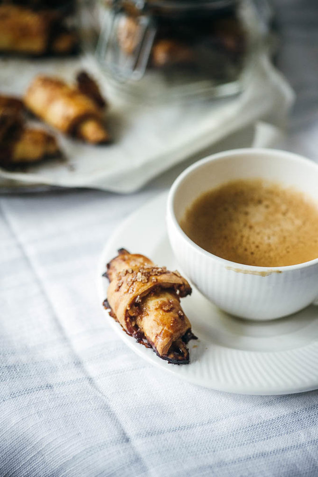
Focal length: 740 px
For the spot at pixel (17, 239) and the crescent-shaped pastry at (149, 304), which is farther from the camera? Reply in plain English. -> The spot at pixel (17, 239), I'd say.
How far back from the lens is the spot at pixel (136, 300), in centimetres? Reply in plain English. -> 33.9 centimetres, roughly.
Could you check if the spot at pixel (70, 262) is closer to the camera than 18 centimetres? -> No.
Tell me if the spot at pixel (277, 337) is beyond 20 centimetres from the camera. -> Yes.
